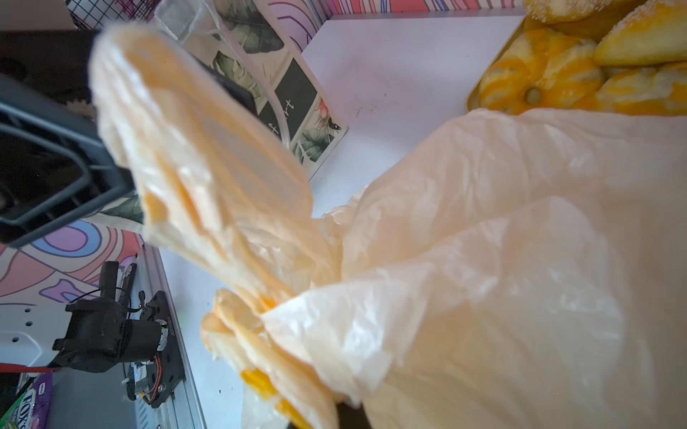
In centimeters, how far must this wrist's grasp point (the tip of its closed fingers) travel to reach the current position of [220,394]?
35.3

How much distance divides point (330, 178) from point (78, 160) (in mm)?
347

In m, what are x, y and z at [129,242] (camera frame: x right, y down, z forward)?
(-0.529, 0.072, 0.635)

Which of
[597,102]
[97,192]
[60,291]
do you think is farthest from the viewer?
[60,291]

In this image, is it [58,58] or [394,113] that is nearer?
[58,58]

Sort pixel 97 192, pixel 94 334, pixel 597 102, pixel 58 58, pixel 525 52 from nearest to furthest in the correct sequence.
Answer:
pixel 97 192 < pixel 58 58 < pixel 597 102 < pixel 525 52 < pixel 94 334

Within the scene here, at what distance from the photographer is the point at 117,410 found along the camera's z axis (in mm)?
436

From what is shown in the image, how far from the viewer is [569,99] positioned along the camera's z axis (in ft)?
0.799

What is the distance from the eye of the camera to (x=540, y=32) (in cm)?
25.8

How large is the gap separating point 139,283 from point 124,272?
0.217 feet

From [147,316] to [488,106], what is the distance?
2.179 feet

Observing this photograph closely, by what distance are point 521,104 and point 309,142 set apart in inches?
10.97

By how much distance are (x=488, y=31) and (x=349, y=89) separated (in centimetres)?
23.1

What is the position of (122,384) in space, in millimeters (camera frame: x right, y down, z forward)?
(-397, 307, 459)

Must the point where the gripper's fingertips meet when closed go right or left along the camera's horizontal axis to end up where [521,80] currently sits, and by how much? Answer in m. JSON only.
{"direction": "right", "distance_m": 0.215}

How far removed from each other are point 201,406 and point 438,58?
2.031 ft

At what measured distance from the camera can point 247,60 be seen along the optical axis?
264 mm

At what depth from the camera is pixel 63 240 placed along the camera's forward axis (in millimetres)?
548

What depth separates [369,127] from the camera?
1.321 ft

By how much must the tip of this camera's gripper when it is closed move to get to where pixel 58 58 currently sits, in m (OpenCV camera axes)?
(-0.111, -0.111, 0.005)

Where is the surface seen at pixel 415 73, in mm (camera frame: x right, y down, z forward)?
(143, -218, 398)

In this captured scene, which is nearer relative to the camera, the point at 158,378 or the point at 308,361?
the point at 308,361

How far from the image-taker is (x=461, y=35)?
382mm

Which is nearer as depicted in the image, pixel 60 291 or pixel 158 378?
pixel 158 378

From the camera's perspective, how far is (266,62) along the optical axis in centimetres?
29.9

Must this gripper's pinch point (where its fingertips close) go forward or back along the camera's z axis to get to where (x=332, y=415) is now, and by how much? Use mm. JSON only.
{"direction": "back", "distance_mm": 35}

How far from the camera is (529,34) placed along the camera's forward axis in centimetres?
26.4
